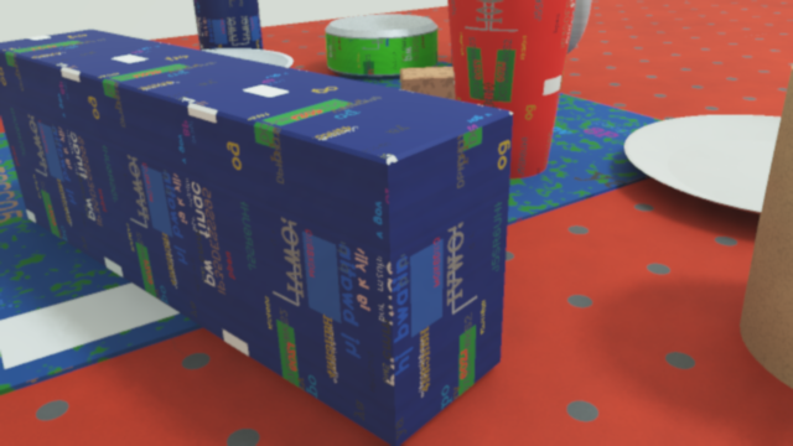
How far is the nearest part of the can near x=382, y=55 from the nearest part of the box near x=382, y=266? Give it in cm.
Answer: 22.3cm
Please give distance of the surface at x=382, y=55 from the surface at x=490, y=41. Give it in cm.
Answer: 20.9cm
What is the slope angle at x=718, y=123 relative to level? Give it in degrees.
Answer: 25°
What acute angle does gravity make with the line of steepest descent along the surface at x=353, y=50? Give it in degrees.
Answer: 0°
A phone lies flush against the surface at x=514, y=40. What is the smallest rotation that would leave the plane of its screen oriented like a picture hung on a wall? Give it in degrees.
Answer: 5°
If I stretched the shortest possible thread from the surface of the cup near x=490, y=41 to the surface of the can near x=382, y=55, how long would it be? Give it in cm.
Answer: 15.9cm
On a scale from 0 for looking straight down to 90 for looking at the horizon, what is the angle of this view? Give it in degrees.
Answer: 65°
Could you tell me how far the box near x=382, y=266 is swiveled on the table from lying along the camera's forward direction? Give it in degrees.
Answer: 48°
